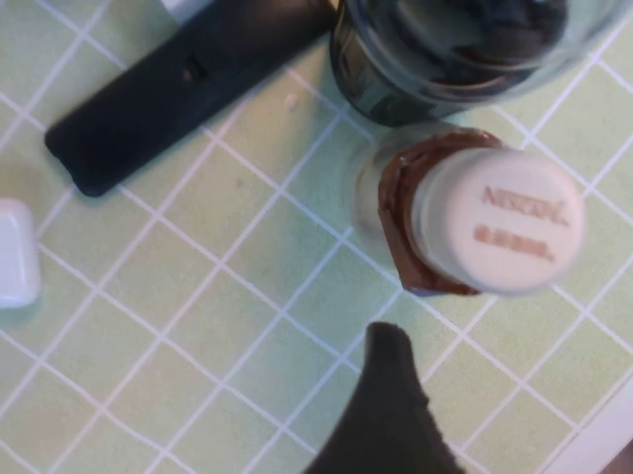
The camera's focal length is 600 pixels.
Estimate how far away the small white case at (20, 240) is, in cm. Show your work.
Actual span ≈ 5.0 cm
Endpoints: (20, 201), (20, 307)
Span in pixels = 307 - 201 = 106 px
Distance = focal length × actual span / span in pixels = 600 × 5.0 / 106 = 28.3 cm
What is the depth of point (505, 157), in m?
0.129
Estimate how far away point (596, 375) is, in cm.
30.3
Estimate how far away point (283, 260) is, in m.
0.297
